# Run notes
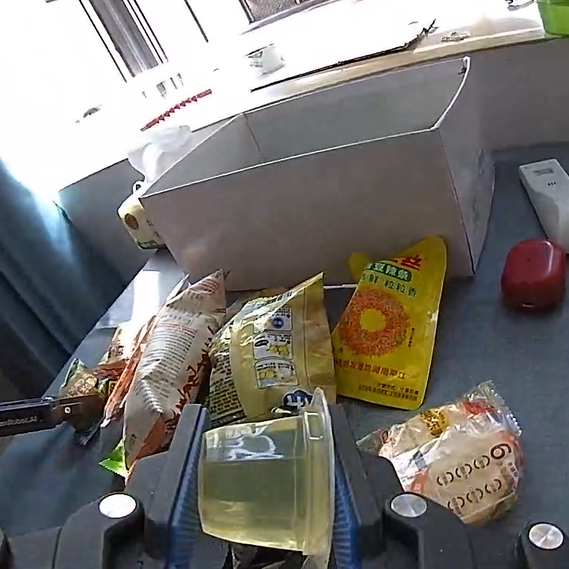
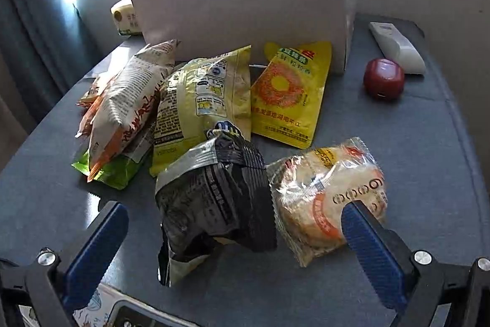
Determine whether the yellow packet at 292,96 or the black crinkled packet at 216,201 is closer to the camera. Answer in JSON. {"result": "black crinkled packet"}
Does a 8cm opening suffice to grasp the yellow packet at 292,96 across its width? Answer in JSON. {"result": true}
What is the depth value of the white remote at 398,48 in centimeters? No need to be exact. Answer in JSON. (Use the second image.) {"result_cm": 26}
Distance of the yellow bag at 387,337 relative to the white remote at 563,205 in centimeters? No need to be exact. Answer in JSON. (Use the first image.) {"result_cm": 18}
